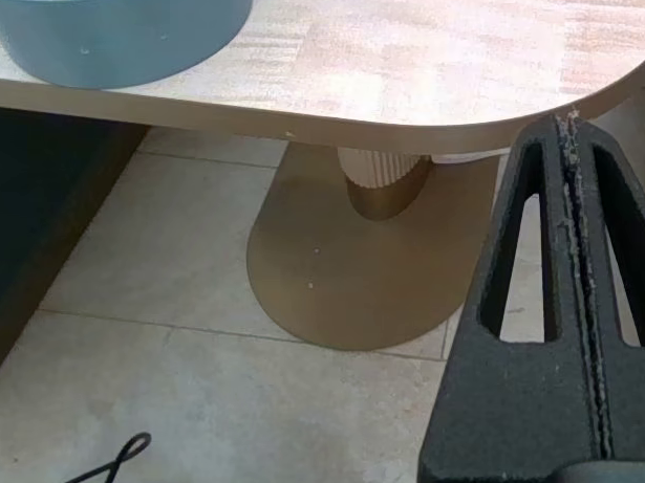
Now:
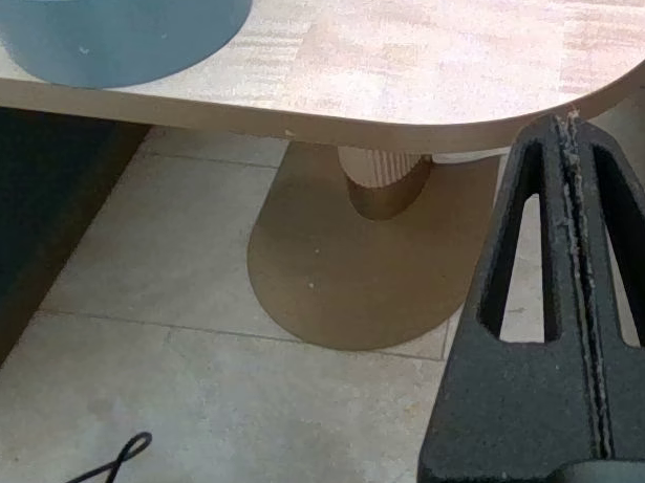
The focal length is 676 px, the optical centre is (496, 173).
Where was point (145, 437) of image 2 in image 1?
[144, 437]
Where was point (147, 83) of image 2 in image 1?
[147, 84]
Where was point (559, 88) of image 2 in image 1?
[559, 89]
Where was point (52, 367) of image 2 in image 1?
[51, 367]
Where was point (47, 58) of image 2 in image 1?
[47, 58]
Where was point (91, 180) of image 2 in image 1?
[90, 180]
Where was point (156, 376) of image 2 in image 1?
[155, 377]
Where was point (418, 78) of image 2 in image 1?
[419, 78]
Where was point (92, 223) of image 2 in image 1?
[91, 223]
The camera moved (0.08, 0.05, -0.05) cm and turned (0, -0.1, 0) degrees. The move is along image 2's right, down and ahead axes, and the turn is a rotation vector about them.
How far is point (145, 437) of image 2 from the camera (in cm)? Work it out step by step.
Same point in image 1: (144, 437)
Lens distortion: small
Without the rotation = (144, 437) rotated by (0, 0.1, 0) degrees = (145, 437)
Shift in x = 145 - 145 = 0 px, too small to triangulate
Depth by eye ≈ 91.0 cm
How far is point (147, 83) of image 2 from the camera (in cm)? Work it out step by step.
Same point in image 1: (147, 84)
Lens distortion: small
Without the rotation = (147, 84) rotated by (0, 0.1, 0) degrees = (148, 84)
Shift in x = 148 - 147 = 1 px, too small to triangulate
Depth by eye ≈ 31.9 cm
